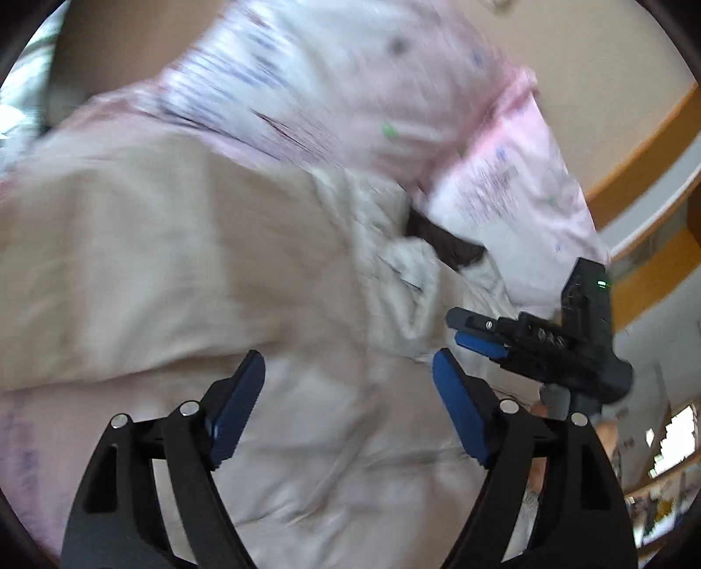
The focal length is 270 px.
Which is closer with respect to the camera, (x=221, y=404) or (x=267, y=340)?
(x=221, y=404)

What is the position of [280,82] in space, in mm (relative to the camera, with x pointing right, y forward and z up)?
(-82, 247, 244)

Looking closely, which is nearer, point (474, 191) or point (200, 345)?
point (200, 345)

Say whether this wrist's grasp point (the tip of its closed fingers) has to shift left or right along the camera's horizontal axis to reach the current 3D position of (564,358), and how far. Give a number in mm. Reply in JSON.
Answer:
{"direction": "right", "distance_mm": 146}

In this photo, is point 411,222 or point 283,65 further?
point 411,222

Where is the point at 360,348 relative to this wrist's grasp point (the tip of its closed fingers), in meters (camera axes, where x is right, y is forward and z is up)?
(0.011, 0.117, -0.024)

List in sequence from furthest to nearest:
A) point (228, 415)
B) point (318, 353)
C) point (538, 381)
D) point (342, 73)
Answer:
point (342, 73), point (318, 353), point (538, 381), point (228, 415)

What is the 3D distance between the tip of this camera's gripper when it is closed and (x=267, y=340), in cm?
8.1

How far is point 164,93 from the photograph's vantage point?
22.7cm

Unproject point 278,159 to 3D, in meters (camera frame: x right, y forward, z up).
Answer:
(-0.088, 0.302, 0.158)

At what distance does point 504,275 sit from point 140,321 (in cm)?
52.5

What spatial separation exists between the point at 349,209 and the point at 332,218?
1.17 inches

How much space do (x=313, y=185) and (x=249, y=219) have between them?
0.134 metres

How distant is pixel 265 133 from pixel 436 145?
0.246 m

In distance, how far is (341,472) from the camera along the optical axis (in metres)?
0.172

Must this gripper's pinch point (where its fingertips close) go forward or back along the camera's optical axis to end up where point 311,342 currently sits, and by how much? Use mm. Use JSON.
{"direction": "forward", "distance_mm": 84}

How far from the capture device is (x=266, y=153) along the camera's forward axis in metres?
0.296

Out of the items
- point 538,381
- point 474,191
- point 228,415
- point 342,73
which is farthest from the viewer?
point 474,191

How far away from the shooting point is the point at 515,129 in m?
0.329

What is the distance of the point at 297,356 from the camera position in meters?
0.200

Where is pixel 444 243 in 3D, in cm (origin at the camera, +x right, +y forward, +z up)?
(15.9, 42.6, 7.1)

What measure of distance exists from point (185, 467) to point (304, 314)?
178mm

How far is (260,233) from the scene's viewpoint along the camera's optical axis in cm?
22.6

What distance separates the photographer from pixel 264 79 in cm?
24.1

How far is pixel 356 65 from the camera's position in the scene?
25.3 cm

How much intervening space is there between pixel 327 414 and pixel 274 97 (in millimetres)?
338

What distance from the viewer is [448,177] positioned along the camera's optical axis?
405mm
